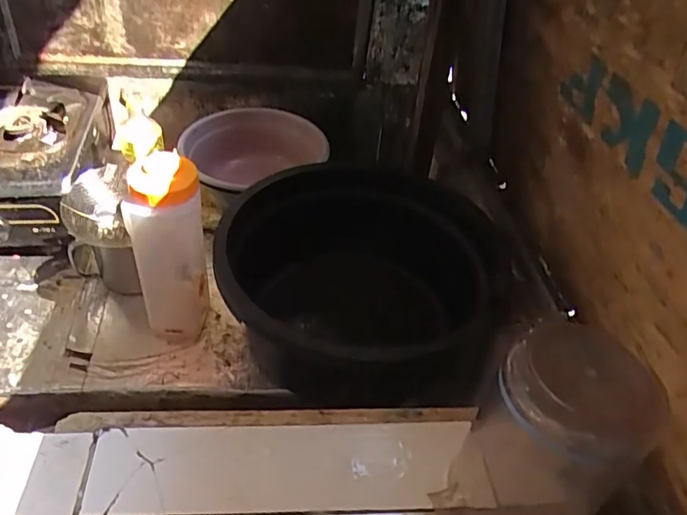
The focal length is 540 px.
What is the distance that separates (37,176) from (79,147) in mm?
110

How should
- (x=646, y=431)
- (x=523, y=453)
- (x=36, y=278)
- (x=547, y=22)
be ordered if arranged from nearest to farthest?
(x=646, y=431) → (x=523, y=453) → (x=547, y=22) → (x=36, y=278)

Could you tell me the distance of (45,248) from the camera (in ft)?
3.238

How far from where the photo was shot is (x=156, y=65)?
1.343 metres

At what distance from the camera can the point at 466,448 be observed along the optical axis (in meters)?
0.548

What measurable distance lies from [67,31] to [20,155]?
20.72 inches

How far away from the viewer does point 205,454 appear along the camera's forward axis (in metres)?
0.551

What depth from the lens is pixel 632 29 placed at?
0.532m

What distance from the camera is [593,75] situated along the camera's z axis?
0.608 m

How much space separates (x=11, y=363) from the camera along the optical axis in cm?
80.8

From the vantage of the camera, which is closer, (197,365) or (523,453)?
(523,453)

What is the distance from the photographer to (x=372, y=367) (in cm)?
67.7

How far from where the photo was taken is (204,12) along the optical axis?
53.11 inches

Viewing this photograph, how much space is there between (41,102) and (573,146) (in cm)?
102.7

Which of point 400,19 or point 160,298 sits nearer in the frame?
point 160,298

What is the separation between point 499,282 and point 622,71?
0.344m

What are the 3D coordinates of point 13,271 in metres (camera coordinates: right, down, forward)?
(-0.617, 0.026, 0.962)

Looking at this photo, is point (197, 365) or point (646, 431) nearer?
point (646, 431)

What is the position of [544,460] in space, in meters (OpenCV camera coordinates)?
(0.190, 0.194, 0.534)

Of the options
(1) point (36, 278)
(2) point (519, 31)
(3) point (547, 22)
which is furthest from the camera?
(1) point (36, 278)

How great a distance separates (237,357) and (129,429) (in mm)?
307

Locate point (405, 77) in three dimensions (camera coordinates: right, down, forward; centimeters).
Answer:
(13.8, -41.2, 125.1)

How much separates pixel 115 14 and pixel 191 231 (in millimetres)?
823
